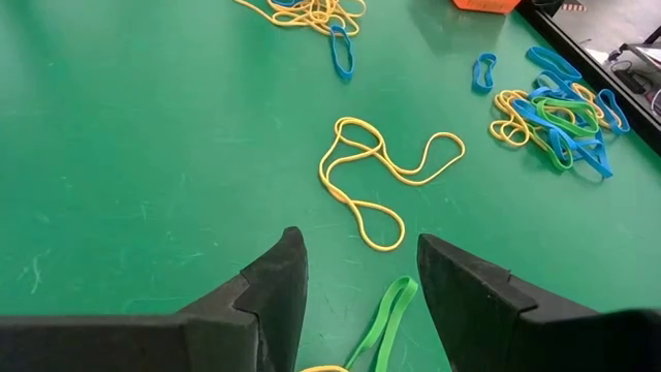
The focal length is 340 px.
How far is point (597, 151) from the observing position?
13.03 inches

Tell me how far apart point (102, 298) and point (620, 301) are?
1.107 feet

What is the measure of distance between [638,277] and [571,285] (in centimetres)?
6.6

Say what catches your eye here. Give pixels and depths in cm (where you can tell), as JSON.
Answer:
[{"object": "worktop", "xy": [135, 155], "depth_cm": 23.1}, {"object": "green band", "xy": [384, 316]}]

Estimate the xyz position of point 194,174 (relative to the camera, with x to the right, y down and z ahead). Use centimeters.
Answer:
(-9.7, -1.0, 23.1)

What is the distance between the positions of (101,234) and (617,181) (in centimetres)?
43.1

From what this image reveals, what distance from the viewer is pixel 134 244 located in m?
0.195

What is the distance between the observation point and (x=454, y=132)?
1.031 feet

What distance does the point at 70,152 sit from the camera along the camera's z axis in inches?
8.76

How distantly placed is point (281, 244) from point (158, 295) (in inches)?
5.05

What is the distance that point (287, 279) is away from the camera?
0.074 metres

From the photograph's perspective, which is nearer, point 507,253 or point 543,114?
point 507,253

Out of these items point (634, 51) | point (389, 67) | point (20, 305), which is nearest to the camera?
point (20, 305)

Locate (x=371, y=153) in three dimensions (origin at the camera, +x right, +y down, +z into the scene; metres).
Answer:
(0.030, -0.028, 0.273)

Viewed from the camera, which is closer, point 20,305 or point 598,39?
point 20,305

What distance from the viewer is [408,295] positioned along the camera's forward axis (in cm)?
20.6

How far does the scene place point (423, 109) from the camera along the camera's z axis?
326mm

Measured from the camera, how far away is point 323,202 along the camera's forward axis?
0.239m
